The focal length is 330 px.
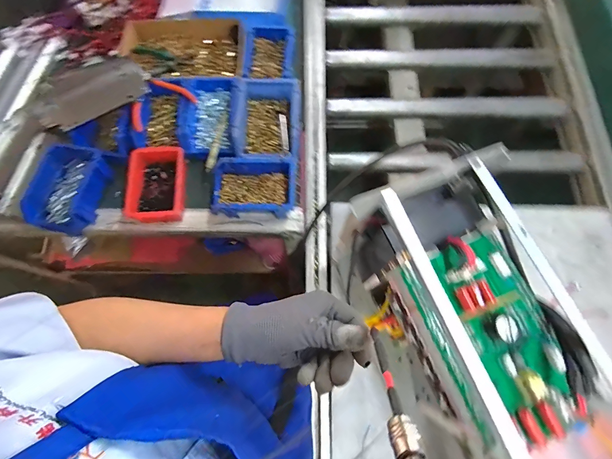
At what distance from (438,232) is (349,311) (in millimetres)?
169

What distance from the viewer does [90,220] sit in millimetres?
636

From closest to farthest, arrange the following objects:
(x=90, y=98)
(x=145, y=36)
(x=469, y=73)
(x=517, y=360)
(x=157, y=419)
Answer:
(x=157, y=419) → (x=517, y=360) → (x=90, y=98) → (x=145, y=36) → (x=469, y=73)

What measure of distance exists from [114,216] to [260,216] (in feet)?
0.953

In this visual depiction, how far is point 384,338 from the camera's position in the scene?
0.589 m

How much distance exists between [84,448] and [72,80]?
651 mm

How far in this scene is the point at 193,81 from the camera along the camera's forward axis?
680 mm

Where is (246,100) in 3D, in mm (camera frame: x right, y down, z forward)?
(-121, -263, 669)

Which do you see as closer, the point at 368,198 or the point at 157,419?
the point at 157,419

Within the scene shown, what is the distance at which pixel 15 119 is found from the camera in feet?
2.168

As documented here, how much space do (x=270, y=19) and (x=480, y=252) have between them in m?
0.674

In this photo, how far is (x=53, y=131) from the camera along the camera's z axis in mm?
639

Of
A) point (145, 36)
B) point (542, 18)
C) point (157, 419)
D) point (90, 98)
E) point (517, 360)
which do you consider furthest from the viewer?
point (542, 18)

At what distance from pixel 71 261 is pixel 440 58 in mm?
1179

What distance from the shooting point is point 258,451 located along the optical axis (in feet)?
1.020

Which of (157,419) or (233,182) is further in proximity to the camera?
(233,182)

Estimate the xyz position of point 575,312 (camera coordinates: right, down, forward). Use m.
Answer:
(0.291, 0.090, 0.354)

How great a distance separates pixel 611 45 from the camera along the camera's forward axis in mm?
881

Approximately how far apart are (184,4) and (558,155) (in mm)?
934

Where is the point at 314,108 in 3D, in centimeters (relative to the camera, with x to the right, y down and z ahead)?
(2.1, -28.2, 75.9)

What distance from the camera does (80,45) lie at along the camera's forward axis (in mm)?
765

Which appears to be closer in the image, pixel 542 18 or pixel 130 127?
pixel 130 127

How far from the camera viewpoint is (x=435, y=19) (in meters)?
0.892
